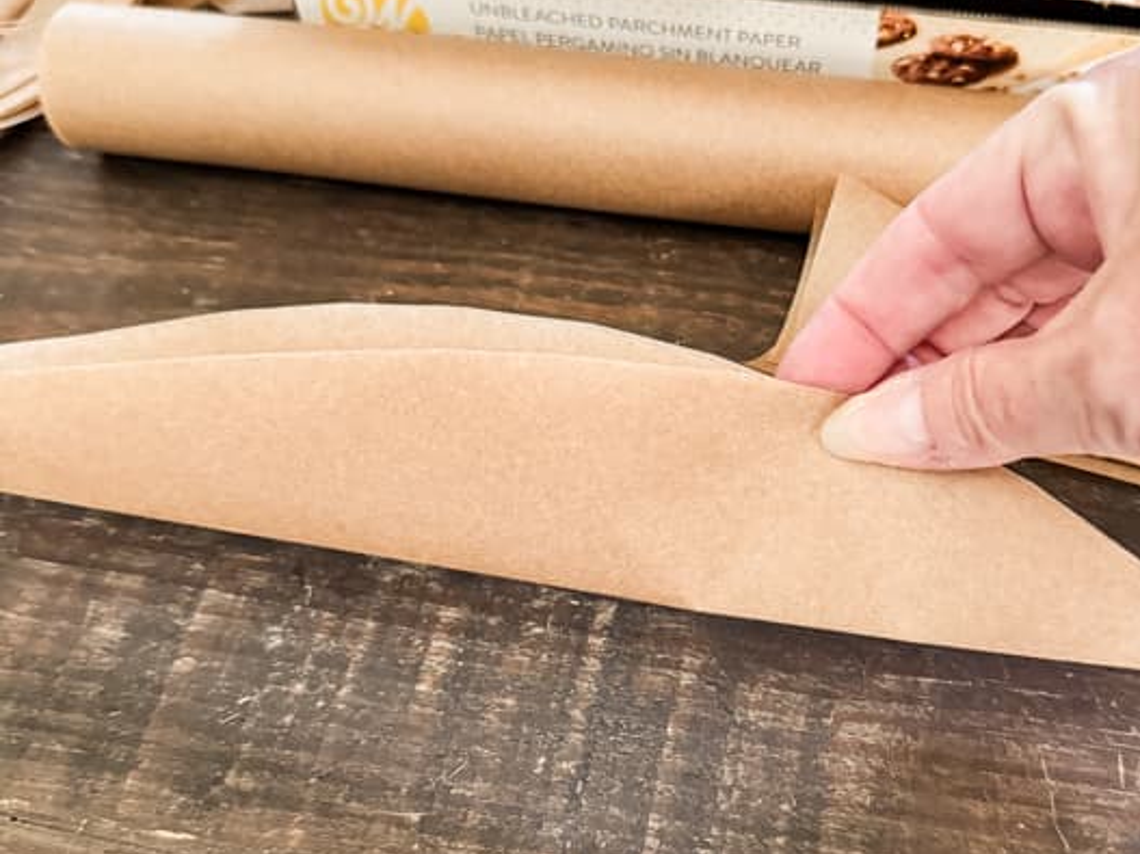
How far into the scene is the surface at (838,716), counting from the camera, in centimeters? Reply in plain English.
The depth of the surface at (838,716) is 48.5 centimeters.

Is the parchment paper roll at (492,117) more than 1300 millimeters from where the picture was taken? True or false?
false

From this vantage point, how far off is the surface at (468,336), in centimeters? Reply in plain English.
The surface at (468,336) is at a depth of 49.2 centimeters.

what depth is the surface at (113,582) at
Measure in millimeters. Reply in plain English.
Seen from the camera, the surface at (113,582) lies at a depth of 517 millimeters.

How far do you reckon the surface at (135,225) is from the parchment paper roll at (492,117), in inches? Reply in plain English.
The segment joining the surface at (135,225) and the parchment paper roll at (492,117) has a length of 4.8 inches.

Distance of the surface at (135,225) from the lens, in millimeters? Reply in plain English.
From where the picture was taken, the surface at (135,225) is about 566 millimeters away.

